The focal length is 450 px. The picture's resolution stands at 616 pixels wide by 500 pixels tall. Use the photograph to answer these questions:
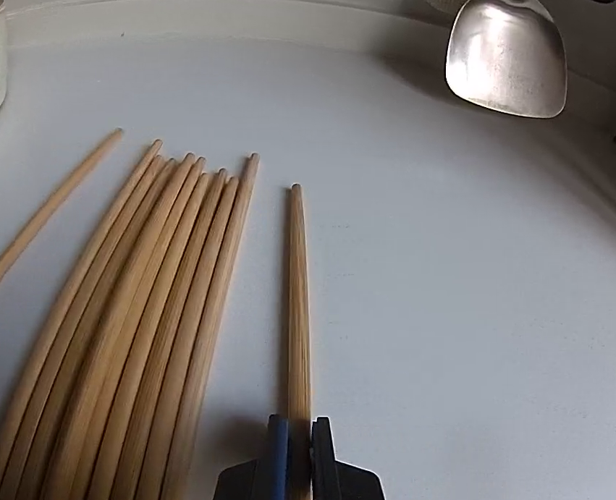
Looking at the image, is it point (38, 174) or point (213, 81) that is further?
point (213, 81)

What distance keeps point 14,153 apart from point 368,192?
8.06 inches

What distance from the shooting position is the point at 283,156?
0.739 feet

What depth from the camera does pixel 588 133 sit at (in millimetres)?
323

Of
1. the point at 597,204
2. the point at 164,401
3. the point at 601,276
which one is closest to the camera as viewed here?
the point at 164,401

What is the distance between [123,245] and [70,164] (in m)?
0.09

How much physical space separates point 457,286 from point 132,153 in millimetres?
173

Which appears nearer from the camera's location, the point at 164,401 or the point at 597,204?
the point at 164,401

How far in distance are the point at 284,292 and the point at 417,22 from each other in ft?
0.95

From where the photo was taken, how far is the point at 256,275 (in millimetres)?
167

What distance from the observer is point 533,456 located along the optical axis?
123 millimetres

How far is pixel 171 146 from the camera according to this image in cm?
22.6

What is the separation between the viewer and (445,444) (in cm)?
12.5

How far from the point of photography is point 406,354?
0.486 feet

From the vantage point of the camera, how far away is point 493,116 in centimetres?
30.0

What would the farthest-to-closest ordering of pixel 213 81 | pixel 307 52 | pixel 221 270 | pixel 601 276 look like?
pixel 307 52
pixel 213 81
pixel 601 276
pixel 221 270

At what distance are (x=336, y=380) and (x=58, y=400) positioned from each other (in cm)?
9.0

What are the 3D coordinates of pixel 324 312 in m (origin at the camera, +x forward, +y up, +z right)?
(0.157, -0.022, 0.006)

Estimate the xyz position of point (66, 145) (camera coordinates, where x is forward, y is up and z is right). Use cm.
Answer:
(22.7, 6.6, -13.7)

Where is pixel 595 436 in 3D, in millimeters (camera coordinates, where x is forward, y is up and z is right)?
(130, -64, 108)

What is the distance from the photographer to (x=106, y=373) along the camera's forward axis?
0.12 meters

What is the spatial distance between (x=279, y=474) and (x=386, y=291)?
0.09 m

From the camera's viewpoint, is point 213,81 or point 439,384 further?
point 213,81
